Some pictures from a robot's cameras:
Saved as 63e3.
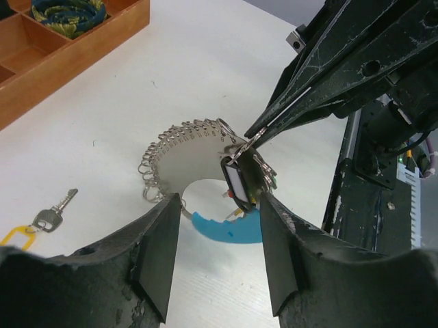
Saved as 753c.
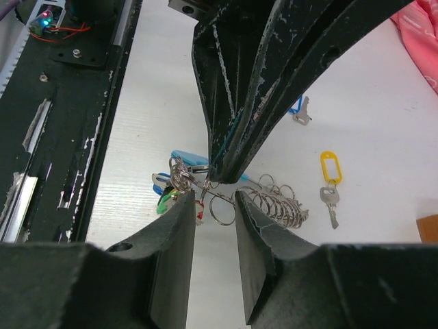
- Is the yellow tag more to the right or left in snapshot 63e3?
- left
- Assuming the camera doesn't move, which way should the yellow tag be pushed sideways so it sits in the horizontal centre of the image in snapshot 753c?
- left
